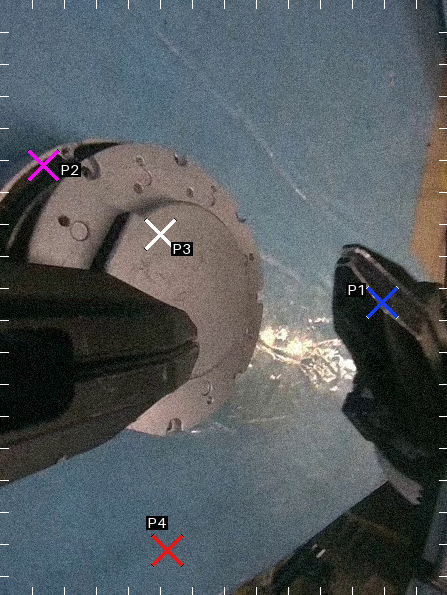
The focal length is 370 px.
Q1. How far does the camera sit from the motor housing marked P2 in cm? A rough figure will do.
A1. 10cm.

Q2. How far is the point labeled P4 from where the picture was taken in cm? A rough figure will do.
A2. 19cm.

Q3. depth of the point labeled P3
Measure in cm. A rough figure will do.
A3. 11cm.

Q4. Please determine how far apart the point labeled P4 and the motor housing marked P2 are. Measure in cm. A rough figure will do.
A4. 20cm.

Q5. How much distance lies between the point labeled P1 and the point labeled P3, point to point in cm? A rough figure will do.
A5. 6cm.

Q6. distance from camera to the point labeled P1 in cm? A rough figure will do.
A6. 10cm.

